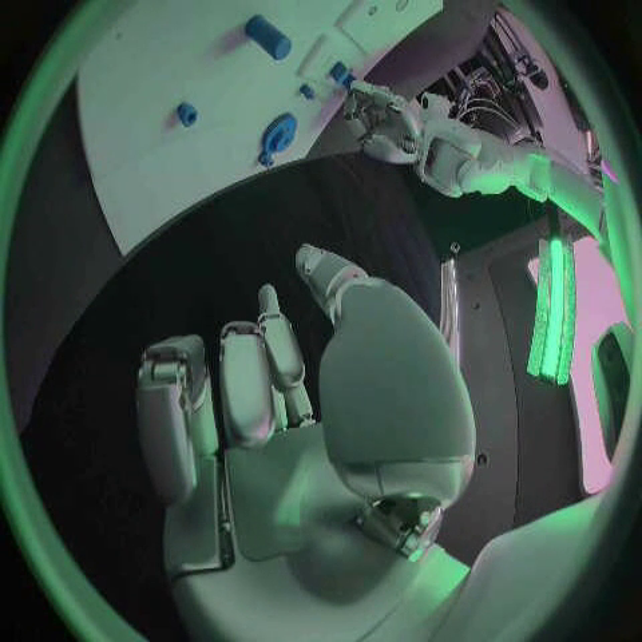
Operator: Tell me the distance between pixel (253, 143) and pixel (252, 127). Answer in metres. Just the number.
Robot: 0.03
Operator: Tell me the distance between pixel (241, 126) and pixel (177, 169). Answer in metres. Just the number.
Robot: 0.08
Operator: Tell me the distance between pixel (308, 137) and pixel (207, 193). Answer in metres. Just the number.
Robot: 0.22
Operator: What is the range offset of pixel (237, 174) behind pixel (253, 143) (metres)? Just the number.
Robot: 0.03
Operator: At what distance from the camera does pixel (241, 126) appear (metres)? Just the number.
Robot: 0.15
